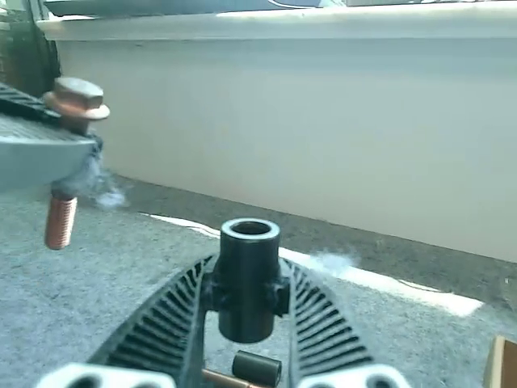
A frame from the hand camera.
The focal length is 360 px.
Q1. need width of the upright sleeve
A1. I'd say 2.3 cm.

Q2. Longest visible extent of the upright sleeve?
A2. Looks like 3.7 cm.

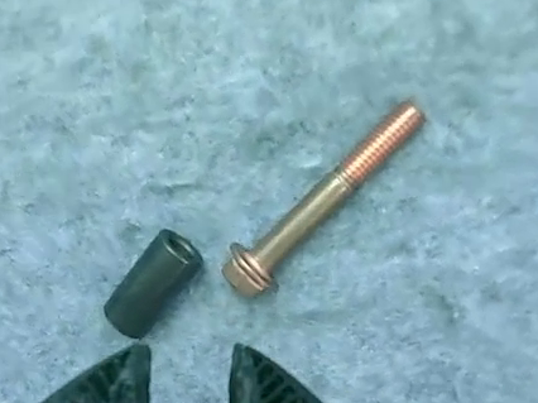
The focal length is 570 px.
Q3. need width of the short black sleeve
A3. I'd say 1.6 cm.

Q4. Longest visible extent of the short black sleeve?
A4. Looks like 3.8 cm.

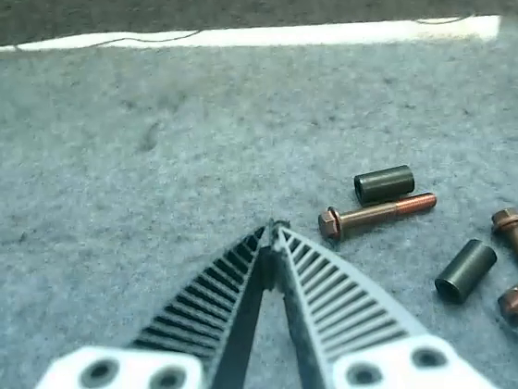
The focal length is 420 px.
Q5. need width of the sleeve
A5. I'd say 2.0 cm.

Q6. Longest visible extent of the sleeve?
A6. Looks like 3.7 cm.

